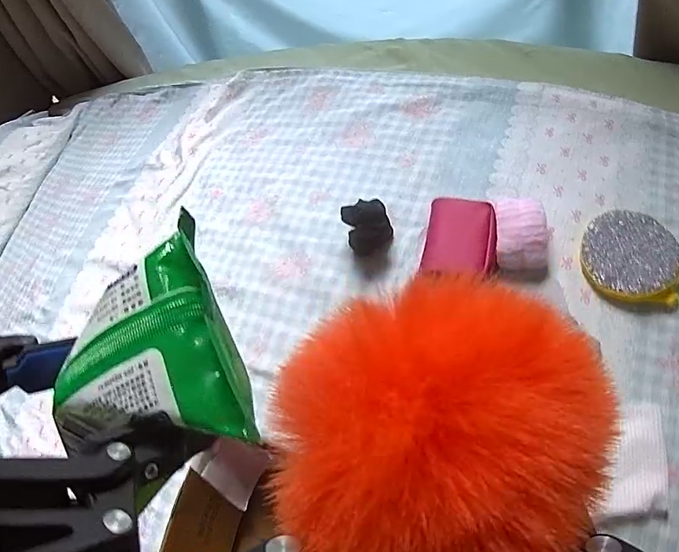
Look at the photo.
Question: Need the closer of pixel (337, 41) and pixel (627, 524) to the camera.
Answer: Pixel (627, 524)

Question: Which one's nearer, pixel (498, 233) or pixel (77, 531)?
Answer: Pixel (77, 531)

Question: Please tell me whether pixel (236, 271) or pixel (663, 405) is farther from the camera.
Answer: Pixel (236, 271)

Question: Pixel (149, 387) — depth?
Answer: Around 13.3 cm

